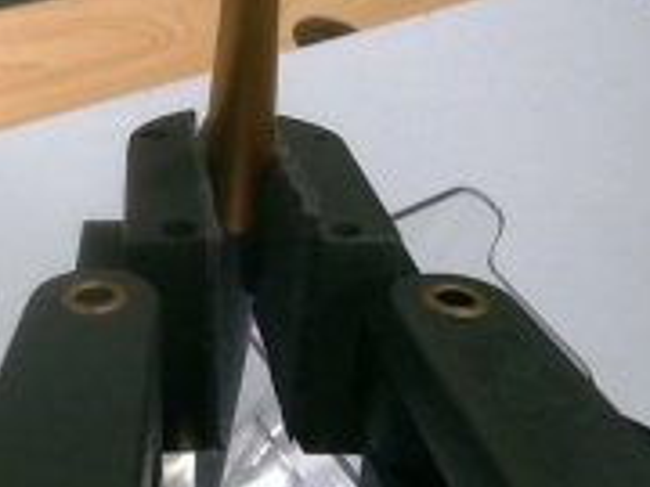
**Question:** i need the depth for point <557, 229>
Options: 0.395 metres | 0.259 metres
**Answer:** 0.395 metres

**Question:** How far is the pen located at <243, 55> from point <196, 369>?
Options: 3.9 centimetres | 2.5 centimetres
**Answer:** 3.9 centimetres

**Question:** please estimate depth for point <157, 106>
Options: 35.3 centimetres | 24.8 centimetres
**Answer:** 35.3 centimetres

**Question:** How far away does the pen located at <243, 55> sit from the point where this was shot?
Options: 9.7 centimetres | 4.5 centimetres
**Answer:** 9.7 centimetres

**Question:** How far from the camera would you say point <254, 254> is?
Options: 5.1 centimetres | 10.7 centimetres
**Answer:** 10.7 centimetres

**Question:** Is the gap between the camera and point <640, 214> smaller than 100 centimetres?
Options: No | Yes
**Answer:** Yes

